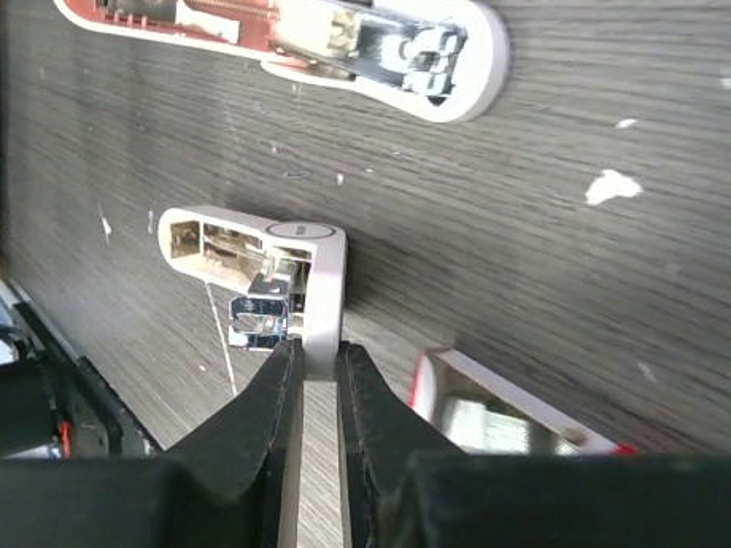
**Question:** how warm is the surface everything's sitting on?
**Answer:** Can't tell its temperature from a photo.

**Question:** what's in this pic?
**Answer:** A dark gripper holds a small white stapler-like item with metal parts, with a red-and-white opened item above it and a box-like item at lower right.

**Question:** camera to the point at (275, 18) distance pls
Measure in m. Format: JSON
**Answer:** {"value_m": 0.162}

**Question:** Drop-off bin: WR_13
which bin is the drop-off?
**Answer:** WR_13

**Question:** Kindly provide the distance between the point at (275, 18) and the spot at (728, 326). Measure in m. Format: JSON
**Answer:** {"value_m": 0.126}

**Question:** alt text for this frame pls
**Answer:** Gripper holding a white stapler-like item

